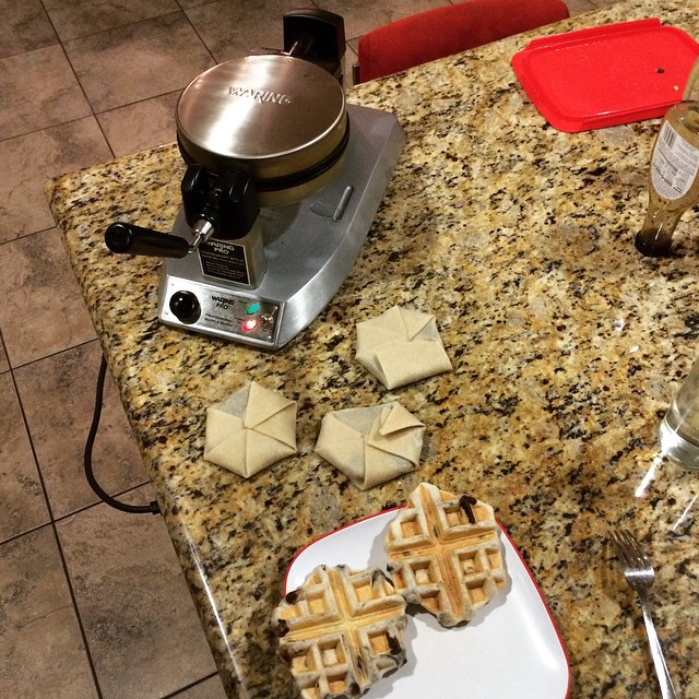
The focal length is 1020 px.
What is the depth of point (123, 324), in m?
1.180
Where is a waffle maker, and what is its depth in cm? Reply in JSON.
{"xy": [269, 190], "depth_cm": 107.0}
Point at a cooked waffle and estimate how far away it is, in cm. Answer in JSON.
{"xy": [446, 554], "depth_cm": 98.3}
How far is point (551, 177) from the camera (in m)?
1.314
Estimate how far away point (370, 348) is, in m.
1.142
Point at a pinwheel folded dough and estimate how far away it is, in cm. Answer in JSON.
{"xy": [371, 442], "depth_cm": 107.1}
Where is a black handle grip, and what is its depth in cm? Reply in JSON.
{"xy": [144, 241], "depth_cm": 98.0}
